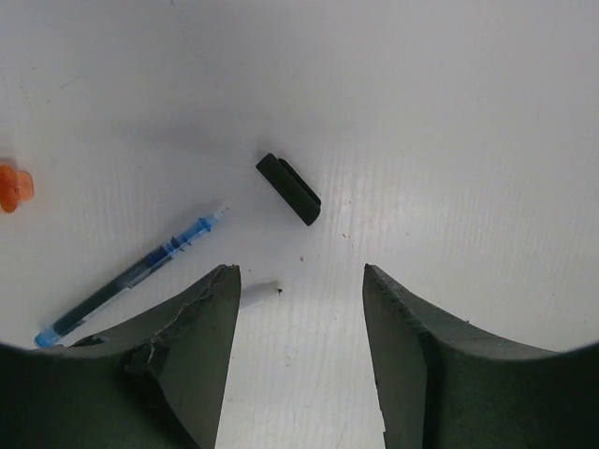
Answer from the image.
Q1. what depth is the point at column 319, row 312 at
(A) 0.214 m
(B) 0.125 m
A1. A

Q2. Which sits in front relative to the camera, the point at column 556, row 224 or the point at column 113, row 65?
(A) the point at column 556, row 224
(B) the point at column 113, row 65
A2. B

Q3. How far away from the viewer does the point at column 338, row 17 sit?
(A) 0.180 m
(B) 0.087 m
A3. A

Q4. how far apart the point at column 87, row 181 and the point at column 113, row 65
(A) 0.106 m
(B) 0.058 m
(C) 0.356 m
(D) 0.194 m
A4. B

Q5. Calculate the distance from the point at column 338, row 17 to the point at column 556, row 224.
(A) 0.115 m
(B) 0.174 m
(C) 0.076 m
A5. B

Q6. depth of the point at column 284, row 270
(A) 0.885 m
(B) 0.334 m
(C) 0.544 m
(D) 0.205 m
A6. D

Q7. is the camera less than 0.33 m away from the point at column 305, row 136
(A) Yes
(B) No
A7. A

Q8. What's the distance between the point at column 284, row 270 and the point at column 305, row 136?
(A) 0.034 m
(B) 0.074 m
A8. B

